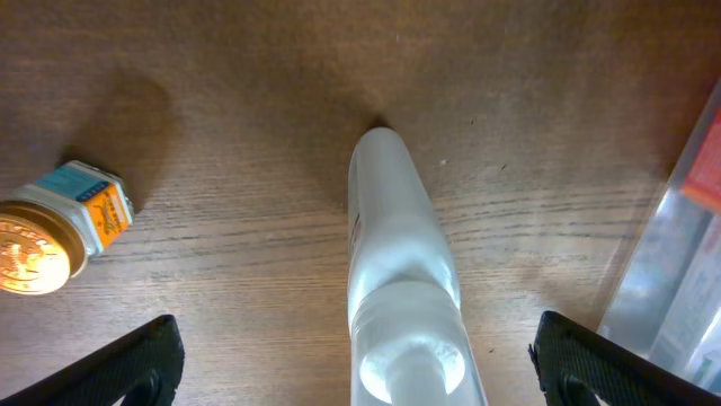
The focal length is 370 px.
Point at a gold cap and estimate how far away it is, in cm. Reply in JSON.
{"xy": [43, 257], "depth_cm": 14.3}
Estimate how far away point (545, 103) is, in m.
0.173
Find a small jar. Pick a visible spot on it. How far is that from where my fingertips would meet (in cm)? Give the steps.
Where the fingertips would meet: pixel (357, 333), depth ≈ 9.5 cm
Small jar: pixel (65, 214), depth ≈ 14.8 cm
Ahead = object depth - fingertip depth = 14.8 - 9.5 = 5.3 cm
Right of the fingertips ≈ -12.0 cm
Down from the fingertips ≈ -2.9 cm
Distance = sqrt(ahead^2 + right^2 + down^2) = sqrt(5.3^2 + (-12.0)^2 + (-2.9)^2) = 13.4 cm
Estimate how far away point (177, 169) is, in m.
0.184
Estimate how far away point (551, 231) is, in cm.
20.5
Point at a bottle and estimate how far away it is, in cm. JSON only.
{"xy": [414, 364], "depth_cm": 7.9}
